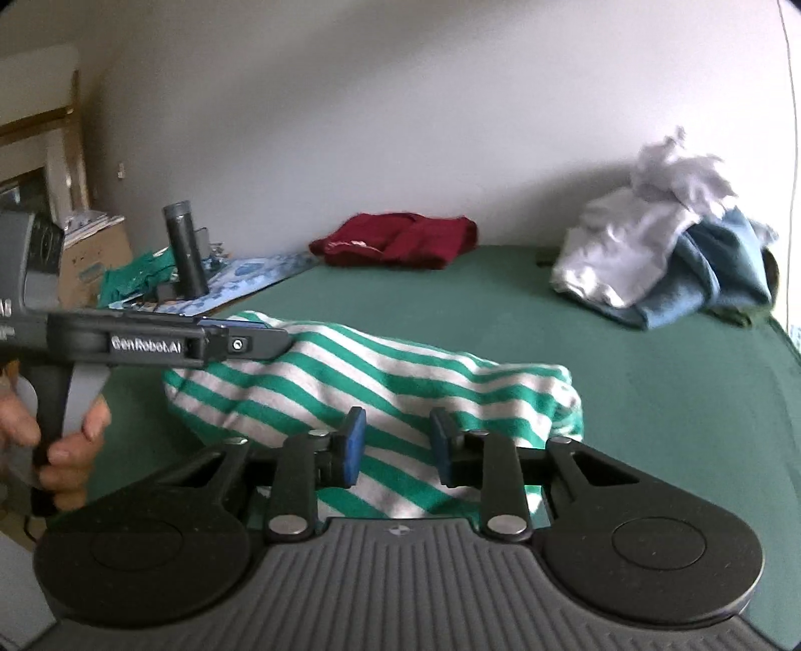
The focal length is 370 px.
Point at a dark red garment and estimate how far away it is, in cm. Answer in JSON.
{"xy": [396, 238], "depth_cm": 61.7}
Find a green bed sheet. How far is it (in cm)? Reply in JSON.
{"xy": [696, 401], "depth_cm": 22.1}
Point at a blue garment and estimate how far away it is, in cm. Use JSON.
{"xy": [716, 267], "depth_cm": 32.3}
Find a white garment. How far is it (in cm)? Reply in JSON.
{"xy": [619, 249], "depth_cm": 40.6}
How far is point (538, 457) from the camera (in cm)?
8.8
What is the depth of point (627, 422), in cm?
22.3
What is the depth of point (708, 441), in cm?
18.2
